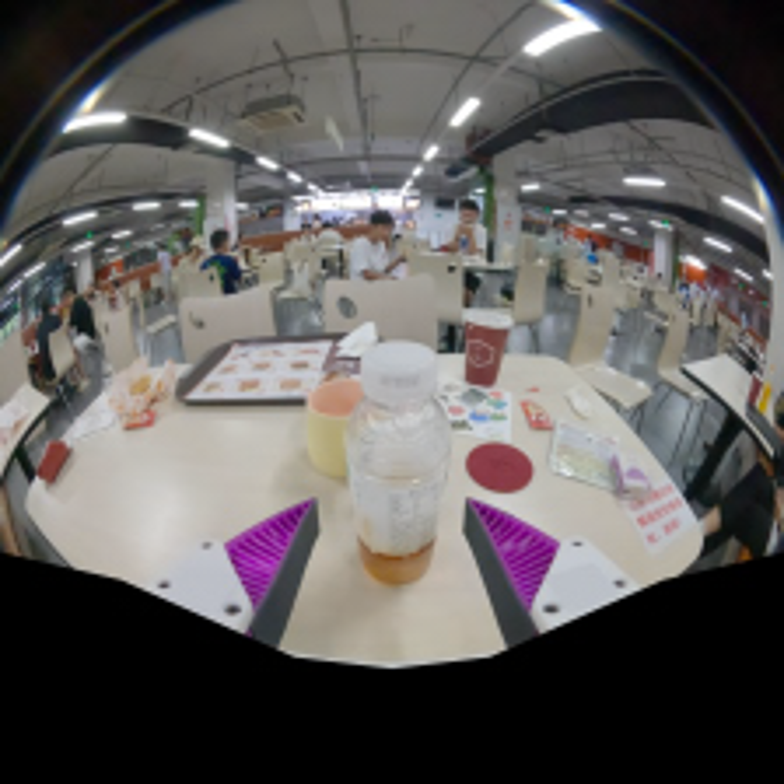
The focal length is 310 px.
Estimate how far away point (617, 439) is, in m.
0.396
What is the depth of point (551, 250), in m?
5.267
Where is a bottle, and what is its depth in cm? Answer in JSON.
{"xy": [397, 439], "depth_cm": 15.9}
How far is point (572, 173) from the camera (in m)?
4.683
